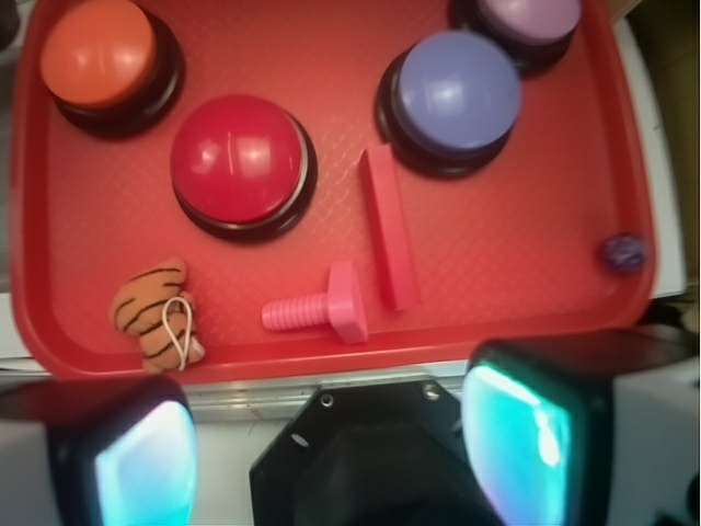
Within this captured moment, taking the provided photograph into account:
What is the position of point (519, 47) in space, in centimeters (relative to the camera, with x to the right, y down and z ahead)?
(11.8, -13.9, 21.6)

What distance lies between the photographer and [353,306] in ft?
0.612

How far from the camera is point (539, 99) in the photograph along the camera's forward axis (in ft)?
0.771

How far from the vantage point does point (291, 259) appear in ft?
0.734

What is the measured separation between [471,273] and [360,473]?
0.135 m

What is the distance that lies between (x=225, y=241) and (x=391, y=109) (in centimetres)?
12.9

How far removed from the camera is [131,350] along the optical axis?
220mm

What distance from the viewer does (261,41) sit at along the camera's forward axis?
0.756ft

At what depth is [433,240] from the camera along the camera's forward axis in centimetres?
22.8

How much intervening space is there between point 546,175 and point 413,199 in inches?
3.63

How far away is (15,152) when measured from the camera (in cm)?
20.9

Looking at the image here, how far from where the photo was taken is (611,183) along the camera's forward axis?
0.235 meters

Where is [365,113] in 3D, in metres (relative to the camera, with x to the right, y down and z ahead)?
(0.021, -0.099, 0.230)

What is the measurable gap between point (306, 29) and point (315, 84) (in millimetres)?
40

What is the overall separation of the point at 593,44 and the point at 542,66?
5.0cm

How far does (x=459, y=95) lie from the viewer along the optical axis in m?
0.200

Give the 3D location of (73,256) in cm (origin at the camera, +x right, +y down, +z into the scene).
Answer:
(-16.4, -0.7, 22.1)

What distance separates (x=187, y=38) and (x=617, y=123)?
0.296m
